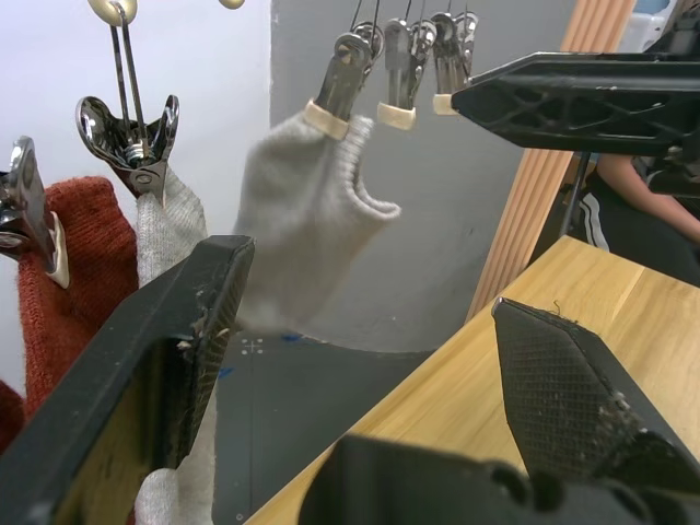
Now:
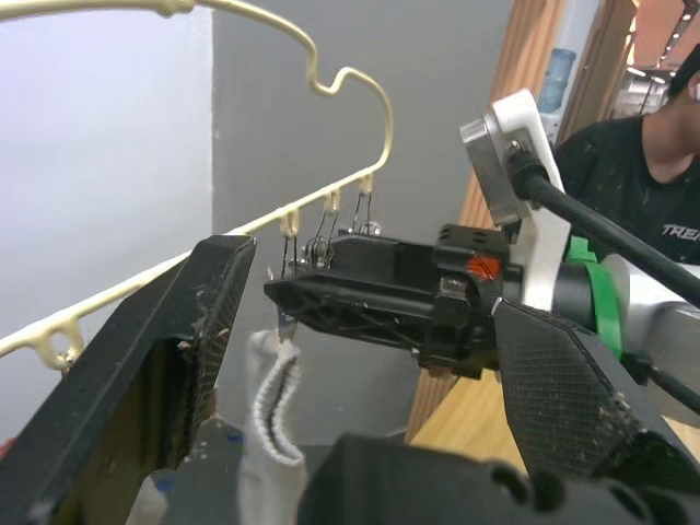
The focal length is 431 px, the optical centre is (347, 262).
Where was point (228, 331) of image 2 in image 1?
on the gripper
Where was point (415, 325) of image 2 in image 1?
moved
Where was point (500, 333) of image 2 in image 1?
on the gripper
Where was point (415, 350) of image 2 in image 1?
moved
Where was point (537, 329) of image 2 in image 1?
on the gripper
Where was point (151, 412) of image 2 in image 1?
on the gripper
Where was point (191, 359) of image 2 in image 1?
on the gripper
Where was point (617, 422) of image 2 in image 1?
on the gripper
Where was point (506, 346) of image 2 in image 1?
on the gripper
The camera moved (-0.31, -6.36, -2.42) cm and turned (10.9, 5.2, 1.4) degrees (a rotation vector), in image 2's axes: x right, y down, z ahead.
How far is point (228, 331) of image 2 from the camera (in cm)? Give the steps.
Match in image 1: it moves with the camera, so can't triangulate
Estimated depth ≈ 7.9 cm
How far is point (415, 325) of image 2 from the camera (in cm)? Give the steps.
Match in image 1: it moved, so can't triangulate
Estimated depth ≈ 14.9 cm
